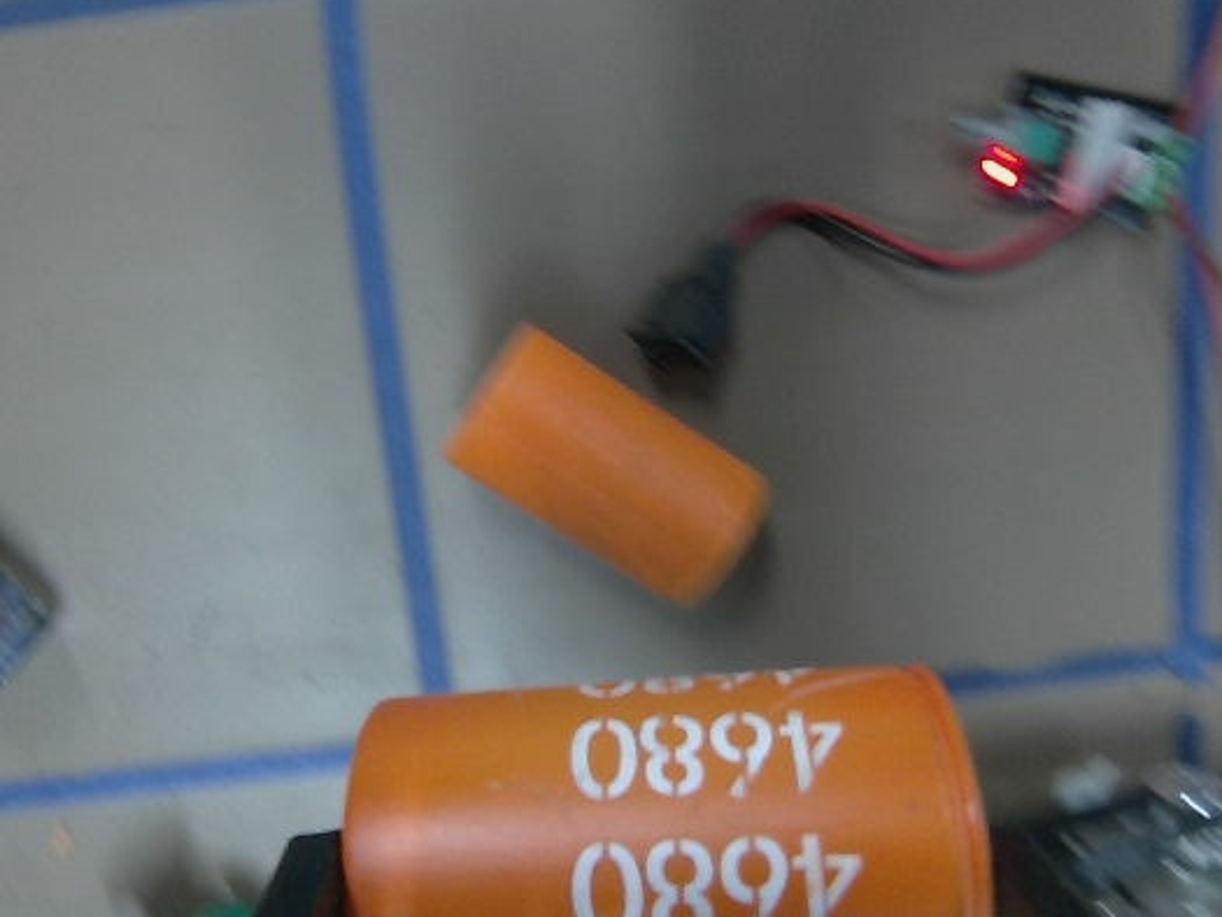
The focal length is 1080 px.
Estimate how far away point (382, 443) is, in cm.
32.6
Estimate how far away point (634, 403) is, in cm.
29.4
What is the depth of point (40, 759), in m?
0.35
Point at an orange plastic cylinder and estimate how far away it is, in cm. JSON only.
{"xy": [748, 843], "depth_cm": 13.4}
